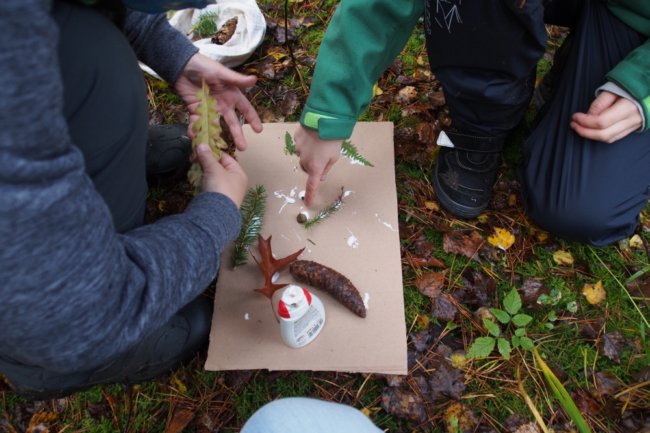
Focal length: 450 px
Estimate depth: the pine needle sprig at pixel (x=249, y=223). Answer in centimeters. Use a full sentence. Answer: The pine needle sprig at pixel (x=249, y=223) has a depth from the camera of 68.5cm.
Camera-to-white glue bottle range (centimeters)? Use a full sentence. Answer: The distance from the camera to the white glue bottle is 57.9cm.
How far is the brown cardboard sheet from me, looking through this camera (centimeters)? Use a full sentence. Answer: The camera is separated from the brown cardboard sheet by 70.9cm.
